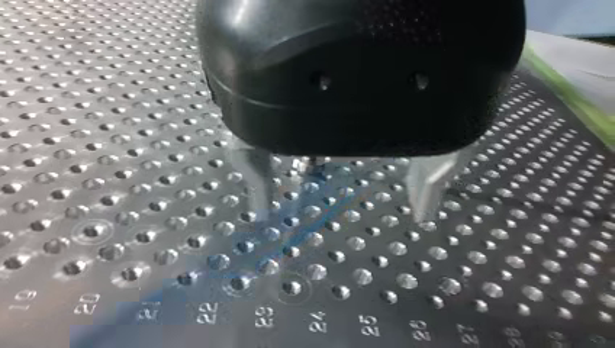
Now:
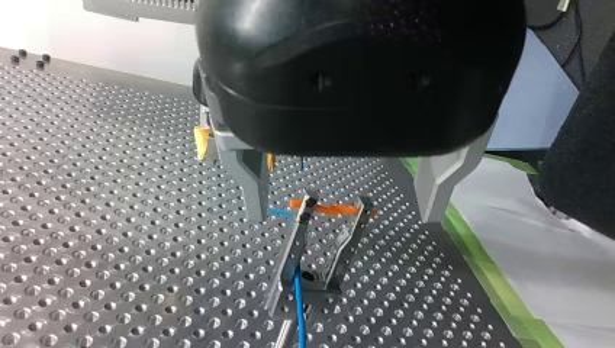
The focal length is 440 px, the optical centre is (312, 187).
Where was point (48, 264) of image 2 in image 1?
[118, 46]
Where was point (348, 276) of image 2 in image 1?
hidden
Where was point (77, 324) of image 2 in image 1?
[142, 81]
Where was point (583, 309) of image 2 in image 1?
out of view
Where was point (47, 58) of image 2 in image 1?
out of view
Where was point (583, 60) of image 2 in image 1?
out of view
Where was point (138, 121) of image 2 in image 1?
out of view
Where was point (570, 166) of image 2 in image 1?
out of view
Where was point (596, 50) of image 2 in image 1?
out of view
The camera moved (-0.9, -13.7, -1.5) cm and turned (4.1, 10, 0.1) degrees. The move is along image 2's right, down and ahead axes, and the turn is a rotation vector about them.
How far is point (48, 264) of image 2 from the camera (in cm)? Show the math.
Same point in image 1: (118, 46)
Lens distortion: small
With the camera's turn undone = (118, 46) rotated by (-4.1, -10, -0.1) degrees = (23, 68)
Parallax in y = 68 - 264 = -196 px
Pixels from centre = 68 - 187 = -119 px
Depth = (focal length · move down - pixels from centre · move ahead) / parallax = (440 · (-13.7) - (-119) · (-1.5)) / (-196) = (-6028 - 178.5) / (-196) = -6206.5 / (-196) = 31.7 cm
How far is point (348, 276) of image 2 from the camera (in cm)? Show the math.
Same point in image 1: hidden, so can't triangulate
Depth ≈ 40.9 cm
